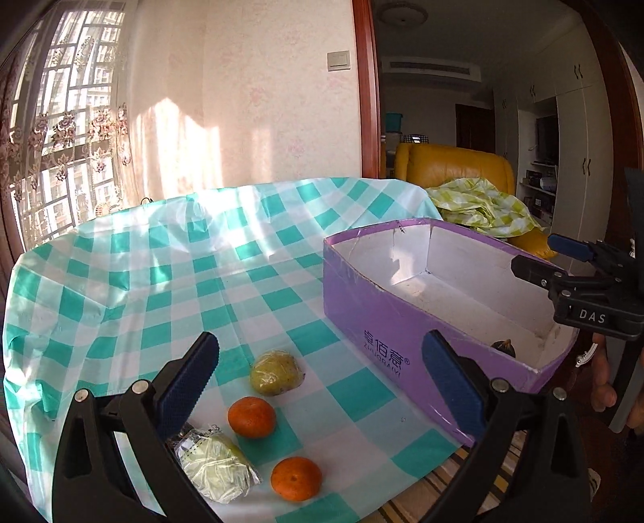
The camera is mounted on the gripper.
From the viewpoint of this photo, point (257, 354) is 29.8 centimetres away.
From the viewpoint of this photo, point (397, 108) is 378.9 centimetres away.
From the viewpoint of this photo, point (155, 228) is 53.3 centimetres away.
From the viewpoint of this photo, point (250, 349) is 30.7 centimetres away.
From the viewpoint of this photo, point (499, 91) is 229.2 centimetres away.
From the viewpoint of this photo, point (125, 337) is 30.6 centimetres away.
Point (475, 254) is at a depth of 36.6 centimetres.
The direct distance between point (125, 337) and point (499, 91) works out to 452.4 centimetres.
